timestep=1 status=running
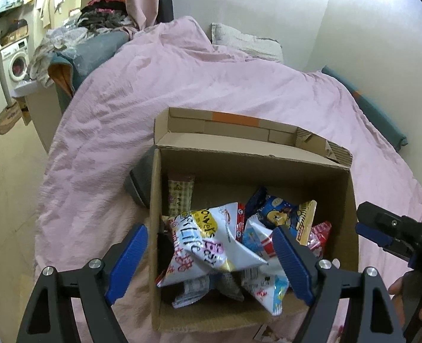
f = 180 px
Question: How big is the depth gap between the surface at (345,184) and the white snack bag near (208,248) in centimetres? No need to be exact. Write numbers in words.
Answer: eight centimetres

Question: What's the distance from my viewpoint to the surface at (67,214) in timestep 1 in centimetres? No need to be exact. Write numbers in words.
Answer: twenty-two centimetres

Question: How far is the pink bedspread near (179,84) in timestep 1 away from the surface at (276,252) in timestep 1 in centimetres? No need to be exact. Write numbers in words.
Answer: fifty-five centimetres

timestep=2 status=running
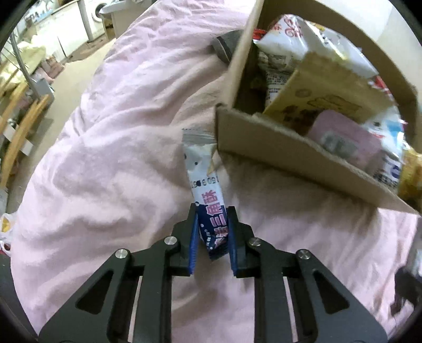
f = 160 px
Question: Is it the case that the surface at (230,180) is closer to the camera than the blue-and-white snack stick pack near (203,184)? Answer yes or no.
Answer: no

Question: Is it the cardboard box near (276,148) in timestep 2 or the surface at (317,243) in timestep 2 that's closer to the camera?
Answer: the cardboard box near (276,148) in timestep 2

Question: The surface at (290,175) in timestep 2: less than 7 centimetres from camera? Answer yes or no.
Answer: no

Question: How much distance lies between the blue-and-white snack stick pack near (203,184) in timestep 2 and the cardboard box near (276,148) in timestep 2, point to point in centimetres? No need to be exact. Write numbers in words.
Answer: five centimetres

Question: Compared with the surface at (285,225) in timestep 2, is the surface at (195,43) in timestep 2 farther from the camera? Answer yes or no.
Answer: yes

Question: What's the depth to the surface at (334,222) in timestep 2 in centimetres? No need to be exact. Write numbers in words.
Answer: thirteen centimetres

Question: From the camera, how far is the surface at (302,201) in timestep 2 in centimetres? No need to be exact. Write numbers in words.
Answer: thirteen centimetres

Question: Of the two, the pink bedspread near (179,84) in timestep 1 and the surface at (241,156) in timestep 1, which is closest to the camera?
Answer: the surface at (241,156) in timestep 1

